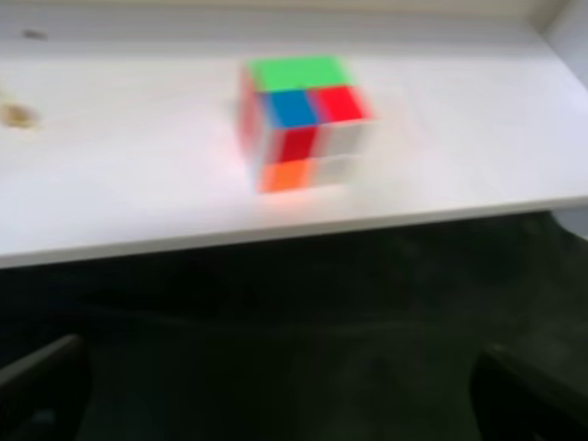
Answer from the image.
**Question:** How far must the end effector move forward until its tips are level with the multicoloured cube seen at x=303, y=112? Measure in centimeters. Roughly is fine.
**Answer:** 12 cm forward.

**Question:** Move the jaws to point at the multicoloured cube seen at x=303, y=112: how far each way? Measure in centimeters. Roughly is fine.
**Answer:** About 1 cm right and 3 cm up.

